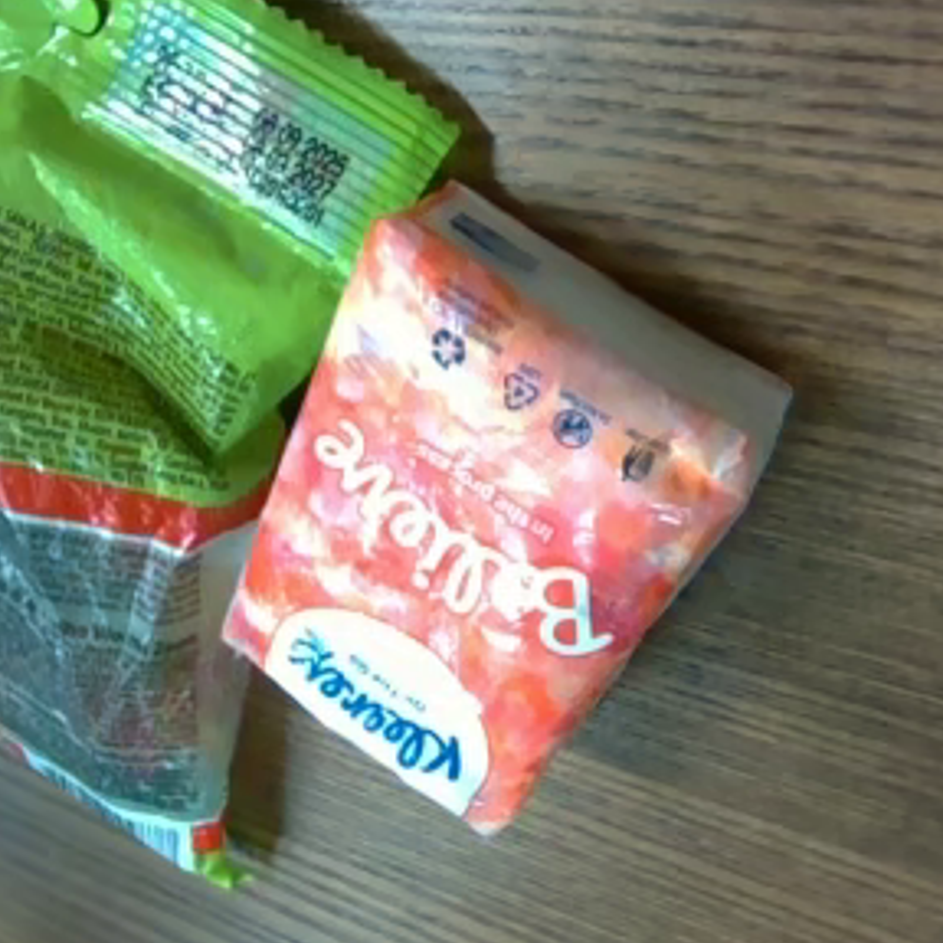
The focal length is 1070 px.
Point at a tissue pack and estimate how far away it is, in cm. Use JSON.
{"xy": [486, 512], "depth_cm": 13.0}
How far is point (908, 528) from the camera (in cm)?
13.6
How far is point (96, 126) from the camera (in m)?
0.146
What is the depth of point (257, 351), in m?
0.147
